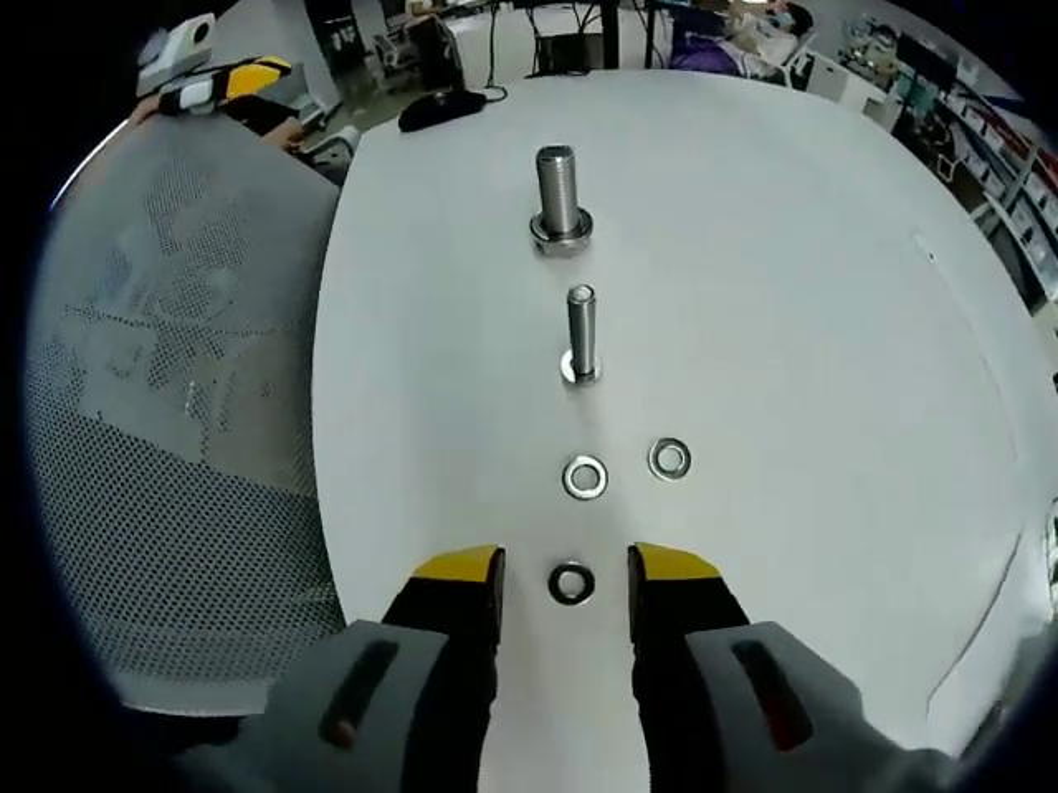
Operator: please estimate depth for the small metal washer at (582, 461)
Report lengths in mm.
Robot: 152 mm
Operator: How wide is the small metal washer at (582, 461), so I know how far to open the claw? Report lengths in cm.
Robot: 1.9 cm
